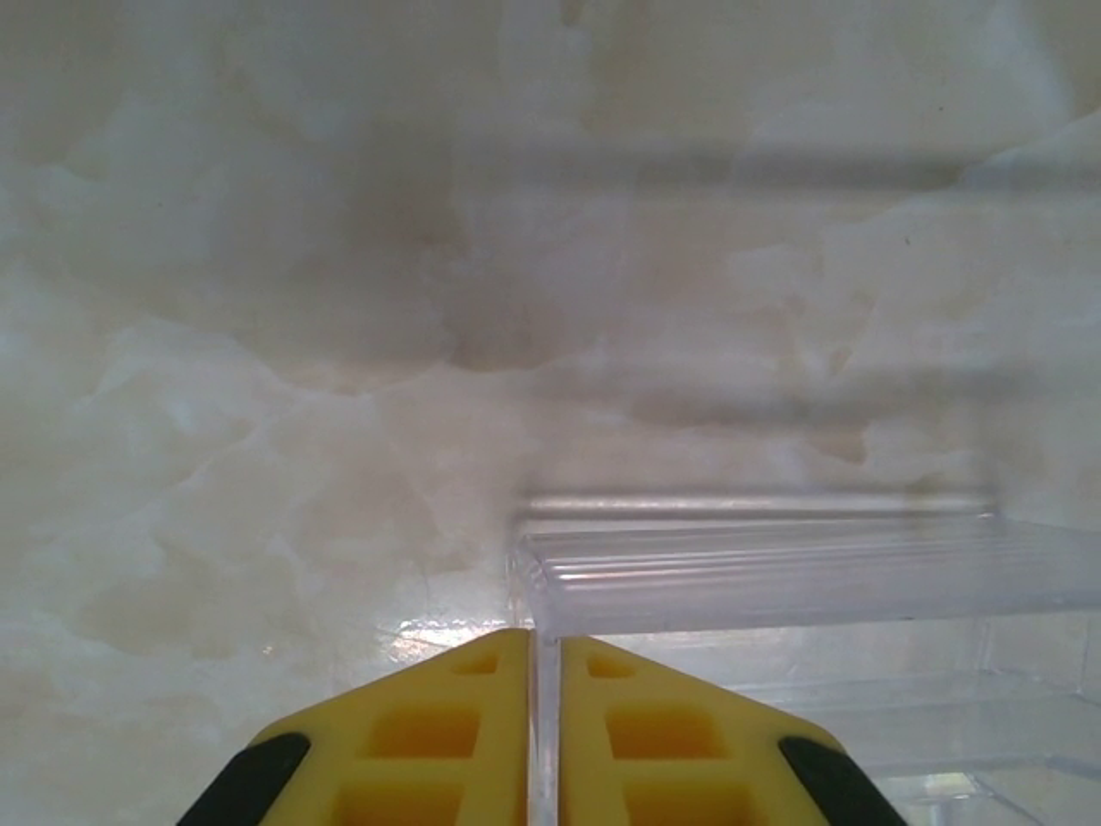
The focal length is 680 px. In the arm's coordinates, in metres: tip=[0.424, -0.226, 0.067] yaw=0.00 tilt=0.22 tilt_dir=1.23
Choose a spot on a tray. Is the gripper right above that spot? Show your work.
Tray: at (775, 577)
Where the gripper would land: (526, 522)
Gap right in the picture: about 0.055 m
Gap up in the picture: about -0.014 m
Picture right, in the arm's axes = (cos(yaw), sin(yaw)) = (cos(0.00), sin(0.00)) = (1.000, 0.000)
Picture up, in the arm's axes = (-sin(yaw), cos(yaw)) = (0.000, 1.000)
Move = gap right * picture right + gap up * picture up = 0.055 * (1.000, 0.000) + (-0.014) * (0.000, 1.000) = (0.055, -0.014) m
New position = tip + move = (0.424, -0.226) + (0.055, -0.014) = (0.479, -0.240) m
Distance to move = sqrt(0.055^2 + (-0.014)^2) = 0.057 m
Lined up (within 0.02 m)? 0.057 >= 0.02, so no
